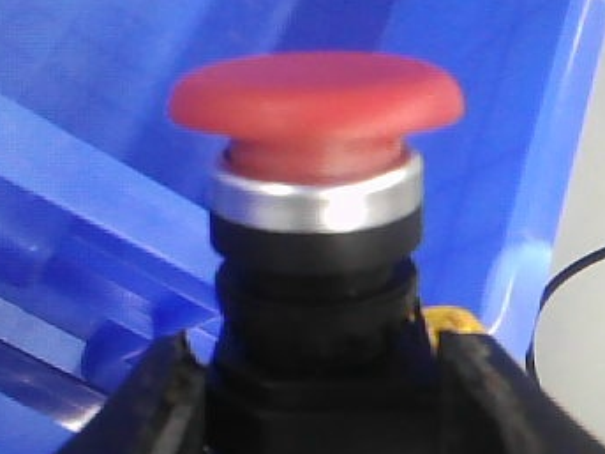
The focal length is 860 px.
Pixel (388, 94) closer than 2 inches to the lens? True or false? false
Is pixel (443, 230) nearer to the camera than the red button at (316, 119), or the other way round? red button at (316, 119)
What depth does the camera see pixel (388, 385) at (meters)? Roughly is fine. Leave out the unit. 0.11
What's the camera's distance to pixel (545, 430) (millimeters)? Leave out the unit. 87
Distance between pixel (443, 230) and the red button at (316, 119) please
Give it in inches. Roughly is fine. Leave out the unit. 7
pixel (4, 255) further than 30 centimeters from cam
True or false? false
